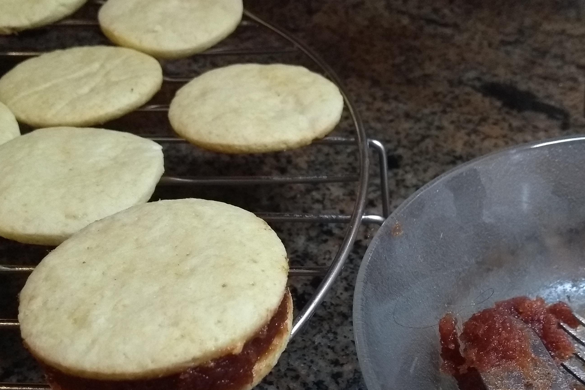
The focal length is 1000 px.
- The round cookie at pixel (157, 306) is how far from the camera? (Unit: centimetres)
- 24.2 cm
